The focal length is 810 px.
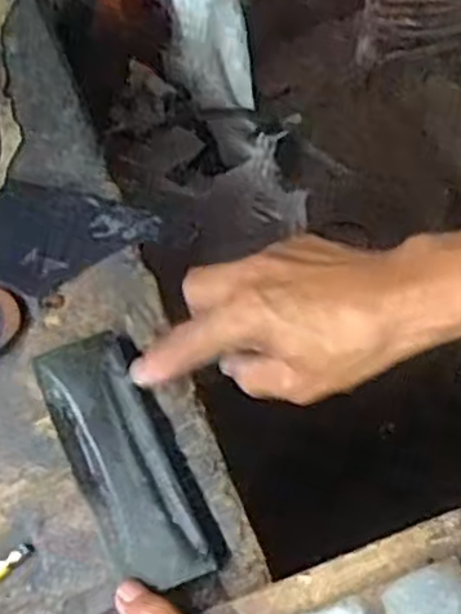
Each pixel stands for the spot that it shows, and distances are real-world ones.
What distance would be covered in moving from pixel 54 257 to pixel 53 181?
6.1 cm

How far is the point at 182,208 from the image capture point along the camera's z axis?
75.1cm

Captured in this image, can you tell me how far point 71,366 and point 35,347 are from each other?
38 millimetres

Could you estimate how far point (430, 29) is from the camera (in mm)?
1475

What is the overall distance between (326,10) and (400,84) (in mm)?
203

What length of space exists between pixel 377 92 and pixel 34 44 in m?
1.08

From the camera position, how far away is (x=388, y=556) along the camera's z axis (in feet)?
1.27

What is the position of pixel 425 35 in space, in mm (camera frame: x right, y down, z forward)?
(346, -472, 1489)

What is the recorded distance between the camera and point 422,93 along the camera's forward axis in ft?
5.12

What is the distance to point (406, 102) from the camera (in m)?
1.56

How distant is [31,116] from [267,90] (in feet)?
3.36

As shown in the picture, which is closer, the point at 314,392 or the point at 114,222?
the point at 314,392

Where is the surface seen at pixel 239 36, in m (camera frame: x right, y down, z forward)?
(0.011, -0.256, 0.834)

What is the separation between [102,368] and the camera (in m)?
0.47

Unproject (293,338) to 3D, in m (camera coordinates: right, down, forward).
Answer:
(0.031, 0.016, 0.398)

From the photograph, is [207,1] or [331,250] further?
[207,1]

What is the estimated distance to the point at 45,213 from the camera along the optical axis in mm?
517

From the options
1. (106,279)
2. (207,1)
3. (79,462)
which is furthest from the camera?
(207,1)

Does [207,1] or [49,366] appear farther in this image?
[207,1]

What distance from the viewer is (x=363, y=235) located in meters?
1.47

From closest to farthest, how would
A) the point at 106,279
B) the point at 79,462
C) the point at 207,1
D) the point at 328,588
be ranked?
the point at 328,588 → the point at 79,462 → the point at 106,279 → the point at 207,1

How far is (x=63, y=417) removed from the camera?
0.46m

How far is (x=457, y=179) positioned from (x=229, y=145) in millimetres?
862
